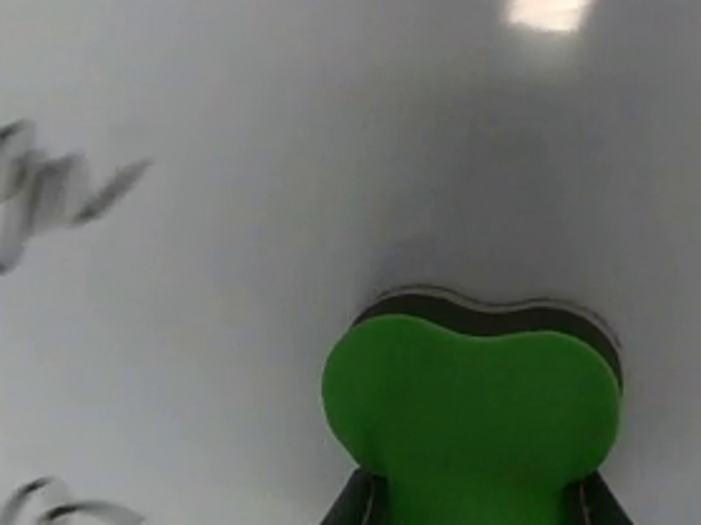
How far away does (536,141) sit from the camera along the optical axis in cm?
13.9

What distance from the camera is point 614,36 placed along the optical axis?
0.433 ft

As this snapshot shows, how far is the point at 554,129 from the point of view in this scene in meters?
0.137

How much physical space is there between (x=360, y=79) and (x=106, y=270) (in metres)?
0.052

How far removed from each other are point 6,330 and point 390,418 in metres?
0.072

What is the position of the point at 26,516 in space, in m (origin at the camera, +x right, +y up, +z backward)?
(-0.058, -0.046, -0.183)

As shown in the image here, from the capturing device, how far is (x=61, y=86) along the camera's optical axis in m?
0.156

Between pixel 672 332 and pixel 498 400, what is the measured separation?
3.0 cm

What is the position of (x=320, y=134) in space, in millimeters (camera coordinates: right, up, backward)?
(-4, 18, -147)

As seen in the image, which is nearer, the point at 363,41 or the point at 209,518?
the point at 363,41

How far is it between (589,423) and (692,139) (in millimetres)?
42

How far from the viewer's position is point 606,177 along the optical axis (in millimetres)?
137

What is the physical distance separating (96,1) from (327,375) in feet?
0.206

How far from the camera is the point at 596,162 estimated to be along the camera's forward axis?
137 mm

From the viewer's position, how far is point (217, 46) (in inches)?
5.80

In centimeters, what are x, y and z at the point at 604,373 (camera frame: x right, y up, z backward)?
(3.4, -1.5, -12.7)

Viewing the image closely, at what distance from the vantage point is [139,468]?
173mm

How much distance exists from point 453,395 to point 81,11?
77mm

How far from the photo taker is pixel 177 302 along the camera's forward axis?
16.1 centimetres

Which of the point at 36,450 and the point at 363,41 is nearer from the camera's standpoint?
the point at 363,41
